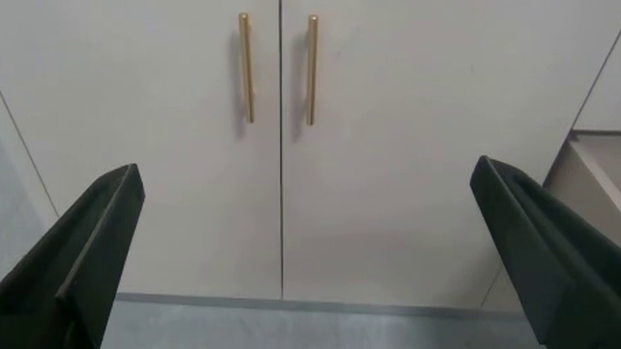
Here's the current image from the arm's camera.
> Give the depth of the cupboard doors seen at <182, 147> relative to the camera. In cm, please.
65.9 cm.
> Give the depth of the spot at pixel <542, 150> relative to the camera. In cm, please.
65.8 cm.
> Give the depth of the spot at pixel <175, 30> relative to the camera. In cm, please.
54.3 cm.
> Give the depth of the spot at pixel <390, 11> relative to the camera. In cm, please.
53.1 cm.
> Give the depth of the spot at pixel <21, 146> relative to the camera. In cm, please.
65.6 cm.
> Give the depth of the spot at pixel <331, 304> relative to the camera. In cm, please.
99.9 cm.
